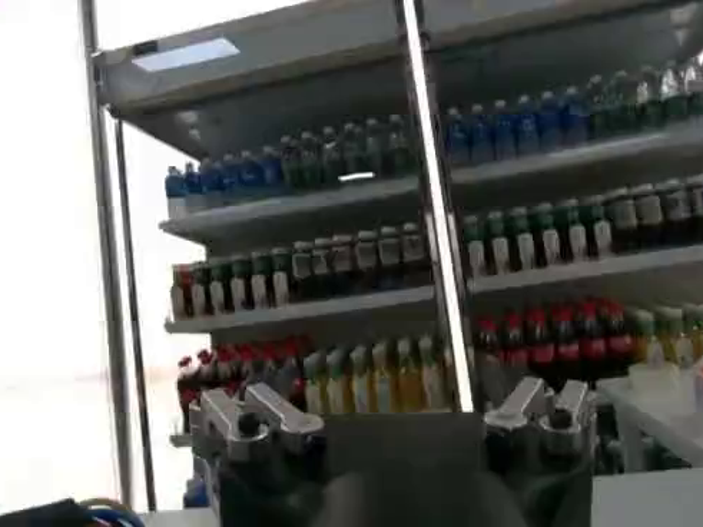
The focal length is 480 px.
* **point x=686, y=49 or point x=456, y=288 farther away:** point x=686, y=49
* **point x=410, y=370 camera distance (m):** 1.39
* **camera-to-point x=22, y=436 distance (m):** 2.41
